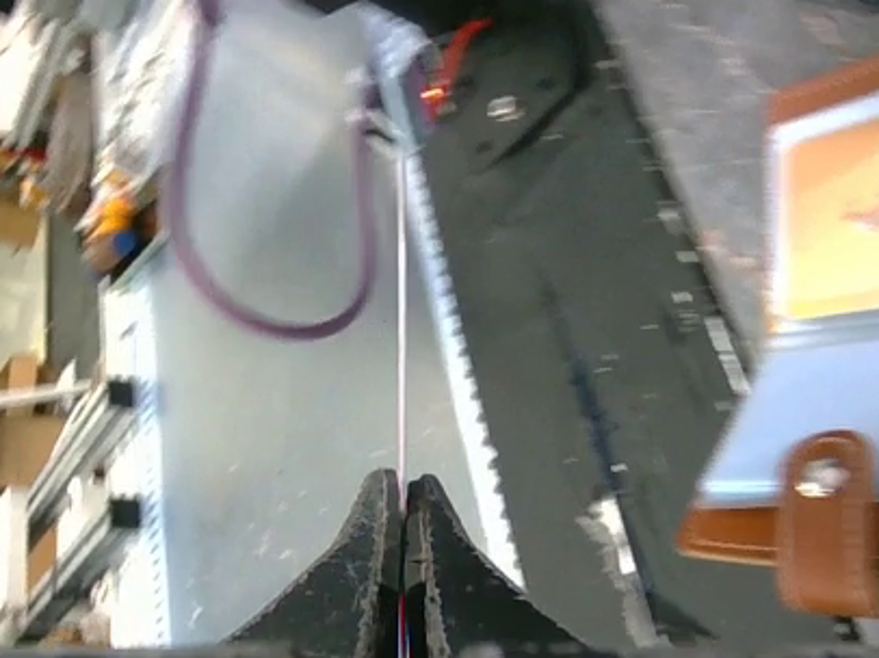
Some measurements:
is the brown card holder at (854,553) left of the jaws
Yes or no?
Answer:
No
